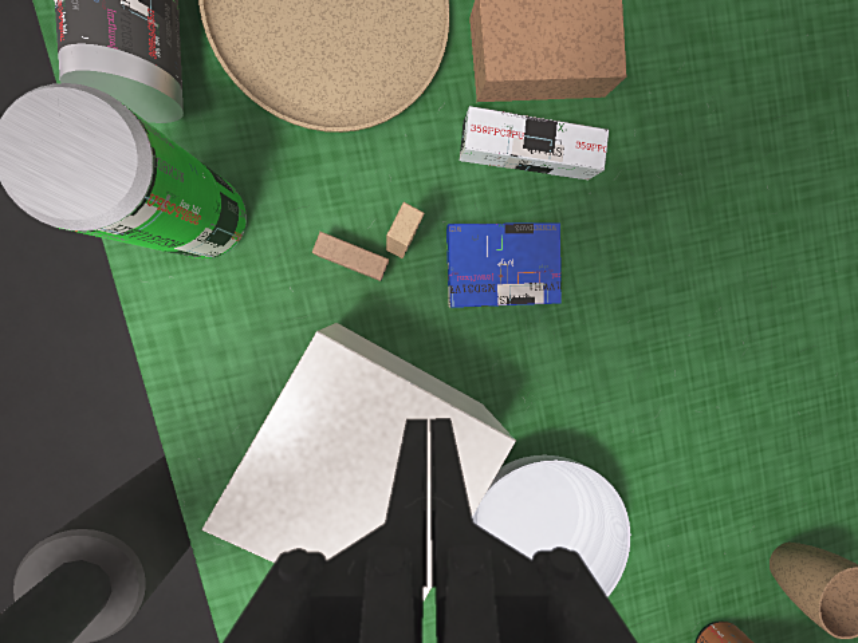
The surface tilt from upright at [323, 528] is 90°.
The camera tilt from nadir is 7°.
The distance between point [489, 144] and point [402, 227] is 11.2 cm.
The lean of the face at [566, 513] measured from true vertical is 90°.
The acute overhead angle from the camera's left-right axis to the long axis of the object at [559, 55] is 6°.
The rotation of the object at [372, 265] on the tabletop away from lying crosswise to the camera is 22°.
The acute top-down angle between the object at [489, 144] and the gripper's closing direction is 6°.
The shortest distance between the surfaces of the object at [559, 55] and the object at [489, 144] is 1.7 cm.
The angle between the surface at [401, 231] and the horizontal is 1°.
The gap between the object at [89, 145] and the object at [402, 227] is 11.1 cm.
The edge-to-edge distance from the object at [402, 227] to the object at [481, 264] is 2.6 cm.
